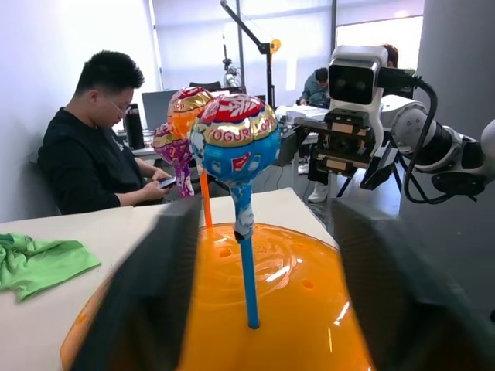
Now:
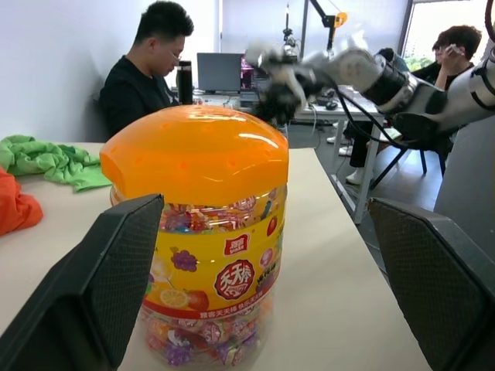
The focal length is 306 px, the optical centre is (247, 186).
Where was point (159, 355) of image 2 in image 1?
out of view
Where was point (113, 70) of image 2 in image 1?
[51, 125]
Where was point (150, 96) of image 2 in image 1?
[99, 149]
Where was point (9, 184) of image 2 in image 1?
out of view
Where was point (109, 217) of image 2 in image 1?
on the gripper
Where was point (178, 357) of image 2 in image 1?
out of view
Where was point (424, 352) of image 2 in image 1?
on the gripper
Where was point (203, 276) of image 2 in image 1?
out of view
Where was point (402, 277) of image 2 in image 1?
on the gripper
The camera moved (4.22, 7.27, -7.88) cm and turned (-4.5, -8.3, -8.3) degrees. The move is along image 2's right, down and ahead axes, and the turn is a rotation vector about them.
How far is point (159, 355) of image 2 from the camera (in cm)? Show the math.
In image 1: out of view, so can't triangulate
Depth by eye ≈ 24.5 cm
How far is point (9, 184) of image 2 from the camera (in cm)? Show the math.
In image 1: out of view, so can't triangulate
Depth by eye ≈ 44.0 cm
